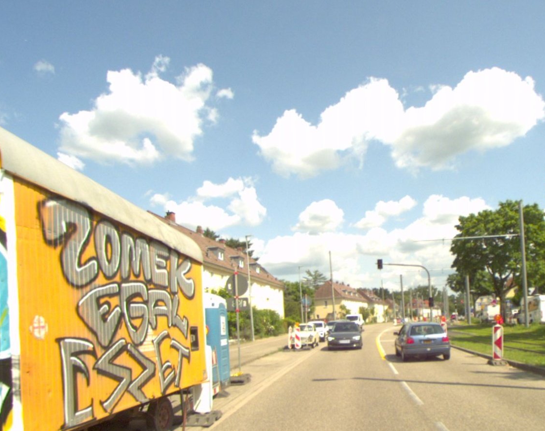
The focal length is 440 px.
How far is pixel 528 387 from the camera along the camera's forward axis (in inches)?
344

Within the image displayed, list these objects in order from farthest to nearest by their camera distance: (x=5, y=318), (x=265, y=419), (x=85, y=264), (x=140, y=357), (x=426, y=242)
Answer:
(x=426, y=242)
(x=265, y=419)
(x=140, y=357)
(x=85, y=264)
(x=5, y=318)

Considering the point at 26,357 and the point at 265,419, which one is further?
the point at 265,419

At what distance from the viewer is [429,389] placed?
9240 millimetres

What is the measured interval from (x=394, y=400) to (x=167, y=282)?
5.38 m

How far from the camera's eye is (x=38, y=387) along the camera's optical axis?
3278 mm

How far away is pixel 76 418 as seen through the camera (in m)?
3.60

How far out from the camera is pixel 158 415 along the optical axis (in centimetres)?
578

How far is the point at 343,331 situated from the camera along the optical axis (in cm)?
2417

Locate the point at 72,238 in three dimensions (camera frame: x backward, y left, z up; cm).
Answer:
(-394, 157, -23)

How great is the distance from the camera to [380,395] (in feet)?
29.6

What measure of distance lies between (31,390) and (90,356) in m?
0.73

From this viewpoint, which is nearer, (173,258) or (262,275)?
(173,258)

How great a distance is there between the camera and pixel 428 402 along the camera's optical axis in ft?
26.1

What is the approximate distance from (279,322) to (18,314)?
41318mm

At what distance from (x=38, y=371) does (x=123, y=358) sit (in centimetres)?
119

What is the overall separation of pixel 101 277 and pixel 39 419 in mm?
1412

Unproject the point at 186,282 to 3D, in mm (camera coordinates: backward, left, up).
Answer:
(-6517, 1167, -969)

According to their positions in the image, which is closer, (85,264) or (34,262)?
(34,262)

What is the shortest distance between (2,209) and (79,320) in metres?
1.04

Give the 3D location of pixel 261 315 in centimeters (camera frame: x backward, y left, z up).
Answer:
(-3949, 80, -896)

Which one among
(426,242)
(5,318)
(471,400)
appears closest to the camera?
(5,318)

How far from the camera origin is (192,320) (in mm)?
6510
